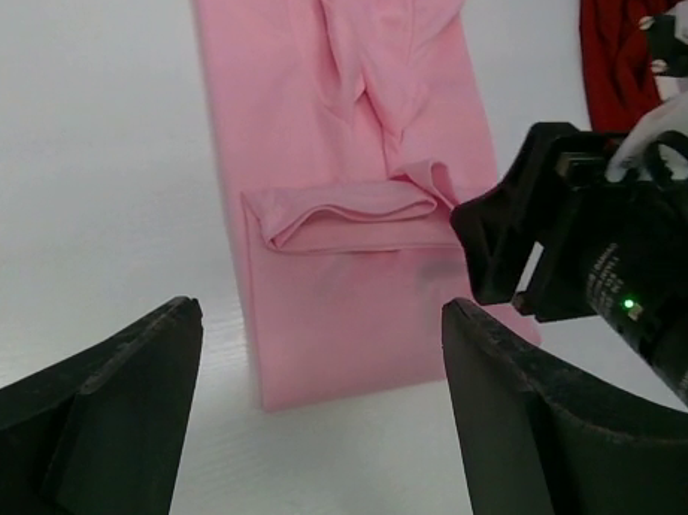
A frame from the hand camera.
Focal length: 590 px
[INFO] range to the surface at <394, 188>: 16 inches
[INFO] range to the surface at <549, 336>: 19 inches
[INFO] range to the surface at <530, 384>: 3 inches
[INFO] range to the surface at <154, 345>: 4 inches
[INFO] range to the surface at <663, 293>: 9 inches
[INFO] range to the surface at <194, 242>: 14 inches
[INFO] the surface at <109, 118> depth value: 14 inches
